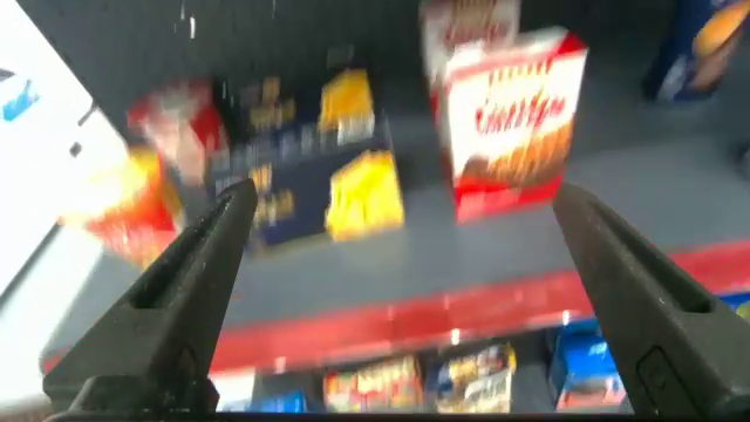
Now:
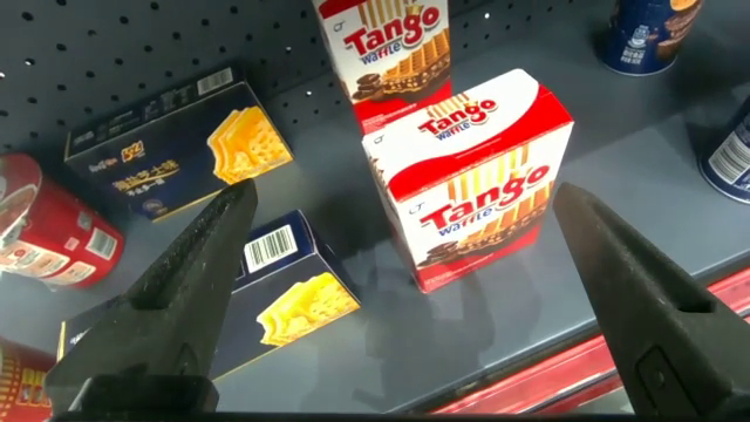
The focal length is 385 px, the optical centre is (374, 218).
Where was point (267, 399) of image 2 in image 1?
[314, 270]
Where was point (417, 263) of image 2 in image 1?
[457, 174]
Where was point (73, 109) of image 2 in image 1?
[240, 56]
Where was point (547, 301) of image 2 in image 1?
[562, 239]
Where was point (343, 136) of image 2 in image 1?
[419, 123]
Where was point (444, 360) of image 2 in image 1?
[464, 265]
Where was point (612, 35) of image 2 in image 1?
[655, 71]
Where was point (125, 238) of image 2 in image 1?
hidden
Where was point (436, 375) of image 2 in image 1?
[455, 274]
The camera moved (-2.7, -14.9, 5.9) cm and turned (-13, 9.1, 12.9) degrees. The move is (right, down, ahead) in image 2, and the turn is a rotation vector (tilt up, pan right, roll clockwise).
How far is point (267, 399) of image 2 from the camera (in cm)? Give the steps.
Same point in image 1: (314, 270)
Lens distortion: small
Corrected for the turn = (314, 270) rotated by (13, -9.1, -12.9) degrees = (254, 203)
Disparity in y = 203 - 399 = -196 px
Pixels from centre = 203 - 218 = -15 px
Depth = (focal length × move down - pixels from centre × move ahead) / disparity = (385 × (-14.9) - (-15) × 5.9) / (-196) = (-5736.5 - (-88.5)) / (-196) = -5648 / (-196) = 28.8 cm
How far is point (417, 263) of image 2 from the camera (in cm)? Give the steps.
Same point in image 1: (457, 174)
Lens distortion: small
Corrected for the turn = (457, 174) rotated by (13, -9.1, -12.9) degrees = (375, 72)
Disparity in y = 72 - 263 = -191 px
Pixels from centre = 72 - 218 = -146 px
Depth = (focal length × move down - pixels from centre × move ahead) / disparity = (385 × (-14.9) - (-146) × 5.9) / (-191) = (-5736.5 - (-861.4)) / (-191) = -4875.1 / (-191) = 25.5 cm
